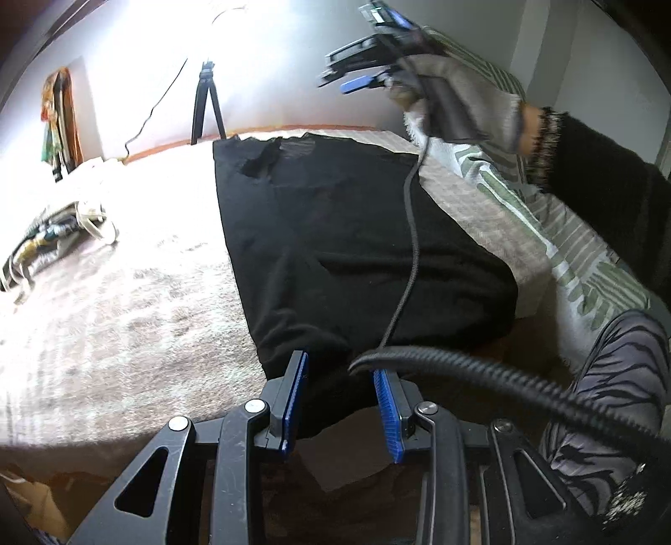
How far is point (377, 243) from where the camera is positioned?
10.54 inches

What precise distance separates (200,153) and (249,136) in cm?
13.3

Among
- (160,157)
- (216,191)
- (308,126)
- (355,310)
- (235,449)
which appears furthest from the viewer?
(308,126)

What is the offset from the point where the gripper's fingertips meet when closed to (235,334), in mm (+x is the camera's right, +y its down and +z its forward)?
(-78, 0, 46)

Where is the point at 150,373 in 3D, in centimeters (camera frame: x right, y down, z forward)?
(-13.8, 6.2, 14.0)

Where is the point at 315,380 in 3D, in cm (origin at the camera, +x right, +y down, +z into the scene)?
(-1.7, 6.2, 16.4)

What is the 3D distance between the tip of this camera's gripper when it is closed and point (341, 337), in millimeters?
53

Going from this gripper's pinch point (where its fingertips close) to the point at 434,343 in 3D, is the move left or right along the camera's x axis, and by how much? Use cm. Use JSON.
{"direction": "right", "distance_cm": 8.0}

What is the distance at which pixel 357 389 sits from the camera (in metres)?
0.169

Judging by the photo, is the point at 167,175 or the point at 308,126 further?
the point at 308,126

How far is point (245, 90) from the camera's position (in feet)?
1.469

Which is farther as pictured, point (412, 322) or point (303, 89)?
point (303, 89)

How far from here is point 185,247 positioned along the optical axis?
22.6cm

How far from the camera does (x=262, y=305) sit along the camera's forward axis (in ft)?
0.625

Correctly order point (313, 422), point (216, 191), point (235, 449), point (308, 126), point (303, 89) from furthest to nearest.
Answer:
point (308, 126) > point (303, 89) > point (216, 191) > point (313, 422) > point (235, 449)

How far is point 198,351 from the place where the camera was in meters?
0.161

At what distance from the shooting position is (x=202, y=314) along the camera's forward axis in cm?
18.2

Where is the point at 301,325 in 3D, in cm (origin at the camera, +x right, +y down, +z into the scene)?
(-2.9, 2.8, 18.5)

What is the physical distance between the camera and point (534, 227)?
0.413 meters

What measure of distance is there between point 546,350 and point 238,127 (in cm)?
91.3

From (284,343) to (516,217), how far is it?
53.9 centimetres

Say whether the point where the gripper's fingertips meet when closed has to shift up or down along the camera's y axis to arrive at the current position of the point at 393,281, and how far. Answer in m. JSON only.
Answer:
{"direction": "up", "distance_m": 0.041}

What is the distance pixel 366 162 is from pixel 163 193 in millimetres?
347

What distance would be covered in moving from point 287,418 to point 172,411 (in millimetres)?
119

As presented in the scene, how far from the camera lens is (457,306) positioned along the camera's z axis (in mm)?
231

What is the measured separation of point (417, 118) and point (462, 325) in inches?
8.97

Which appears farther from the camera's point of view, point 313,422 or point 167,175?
point 167,175
